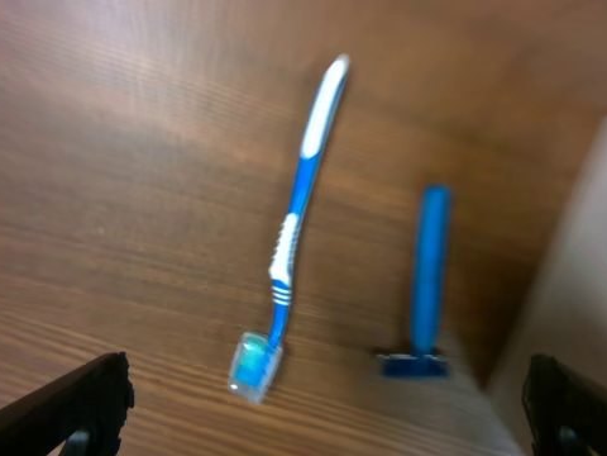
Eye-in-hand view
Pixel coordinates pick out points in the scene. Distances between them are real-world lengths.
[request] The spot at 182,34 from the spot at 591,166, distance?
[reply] approx. 21.9 centimetres
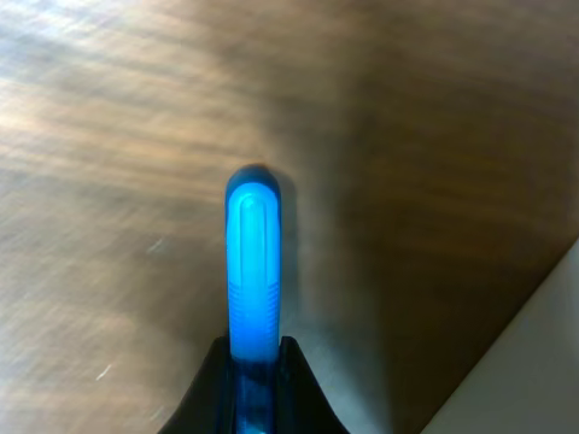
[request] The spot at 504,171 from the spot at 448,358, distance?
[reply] approx. 6.1 centimetres
